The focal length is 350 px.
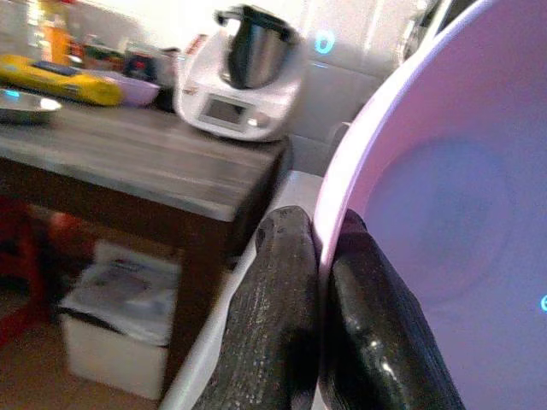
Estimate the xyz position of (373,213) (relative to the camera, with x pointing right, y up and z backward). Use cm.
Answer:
(3.6, -0.5, -12.3)

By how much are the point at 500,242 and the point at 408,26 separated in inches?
37.24

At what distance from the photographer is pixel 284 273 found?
0.065m

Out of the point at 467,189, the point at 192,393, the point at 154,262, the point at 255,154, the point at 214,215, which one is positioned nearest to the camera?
the point at 467,189

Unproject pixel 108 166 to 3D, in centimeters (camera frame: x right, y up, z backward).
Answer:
(-22.8, 4.7, -47.7)

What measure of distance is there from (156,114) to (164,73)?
0.689ft

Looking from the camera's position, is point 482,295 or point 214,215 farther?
point 214,215

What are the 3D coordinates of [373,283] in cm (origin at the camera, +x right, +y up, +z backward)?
(1.9, -1.5, -6.3)

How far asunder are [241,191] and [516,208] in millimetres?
404

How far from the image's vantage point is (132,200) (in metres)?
0.461

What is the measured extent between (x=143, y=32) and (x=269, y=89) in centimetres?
51.6

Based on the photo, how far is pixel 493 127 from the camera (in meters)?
0.124

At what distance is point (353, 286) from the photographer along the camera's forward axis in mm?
64

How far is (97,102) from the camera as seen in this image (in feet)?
2.679

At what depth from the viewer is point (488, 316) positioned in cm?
14.4

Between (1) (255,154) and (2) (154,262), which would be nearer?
(1) (255,154)

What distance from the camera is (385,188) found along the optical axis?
0.122 meters

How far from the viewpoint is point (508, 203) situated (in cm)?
13.7

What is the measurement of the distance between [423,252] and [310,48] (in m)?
0.975

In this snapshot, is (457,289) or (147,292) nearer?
(457,289)

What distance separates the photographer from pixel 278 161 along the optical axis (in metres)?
0.921

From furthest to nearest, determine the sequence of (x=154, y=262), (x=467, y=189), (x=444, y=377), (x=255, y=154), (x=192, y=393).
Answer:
(x=154, y=262) > (x=255, y=154) > (x=192, y=393) > (x=467, y=189) > (x=444, y=377)

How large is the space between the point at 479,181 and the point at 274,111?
712mm
